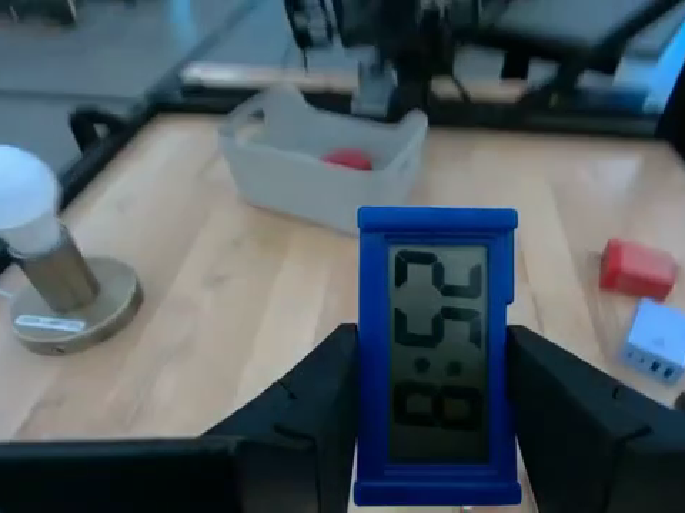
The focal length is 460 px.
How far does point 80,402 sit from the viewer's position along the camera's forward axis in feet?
1.17

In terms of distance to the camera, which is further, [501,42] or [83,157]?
[501,42]

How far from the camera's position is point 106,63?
317.5cm

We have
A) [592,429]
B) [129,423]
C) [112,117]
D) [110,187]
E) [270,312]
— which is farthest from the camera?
[112,117]

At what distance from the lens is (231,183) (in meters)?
0.56

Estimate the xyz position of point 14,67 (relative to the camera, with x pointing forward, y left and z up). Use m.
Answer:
(3.160, 2.079, 1.208)

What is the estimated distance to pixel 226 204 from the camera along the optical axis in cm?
53.2

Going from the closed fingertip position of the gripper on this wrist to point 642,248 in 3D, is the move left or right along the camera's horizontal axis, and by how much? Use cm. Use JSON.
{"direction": "right", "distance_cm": 26.3}

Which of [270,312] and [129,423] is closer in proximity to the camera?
[129,423]

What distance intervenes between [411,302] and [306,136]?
50.6 centimetres

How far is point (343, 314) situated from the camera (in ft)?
1.33

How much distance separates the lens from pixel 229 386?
1.174ft

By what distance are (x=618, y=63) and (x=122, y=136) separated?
763 millimetres

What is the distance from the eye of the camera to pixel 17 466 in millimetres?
38

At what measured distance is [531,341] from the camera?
0.300 feet

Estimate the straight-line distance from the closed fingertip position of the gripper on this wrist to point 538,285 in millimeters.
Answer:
352

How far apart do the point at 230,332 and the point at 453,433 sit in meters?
0.32

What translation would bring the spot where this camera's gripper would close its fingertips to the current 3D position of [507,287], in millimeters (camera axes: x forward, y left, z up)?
(-12, -14, 14)

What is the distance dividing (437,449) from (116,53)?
3.83m

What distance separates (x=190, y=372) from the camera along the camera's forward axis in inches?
14.56

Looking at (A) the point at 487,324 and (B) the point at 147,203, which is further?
(B) the point at 147,203

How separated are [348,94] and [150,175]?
30.3 cm

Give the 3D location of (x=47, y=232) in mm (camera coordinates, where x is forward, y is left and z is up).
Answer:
(354, 212, 17)

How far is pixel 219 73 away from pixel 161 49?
299.1 centimetres

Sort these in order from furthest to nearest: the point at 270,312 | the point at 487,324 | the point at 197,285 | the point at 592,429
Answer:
1. the point at 197,285
2. the point at 270,312
3. the point at 487,324
4. the point at 592,429

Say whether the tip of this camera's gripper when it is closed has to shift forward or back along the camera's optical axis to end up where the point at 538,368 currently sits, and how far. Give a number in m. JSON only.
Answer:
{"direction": "back", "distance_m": 0.029}

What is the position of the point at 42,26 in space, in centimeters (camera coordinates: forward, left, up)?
(377.1, 228.6, 176.5)
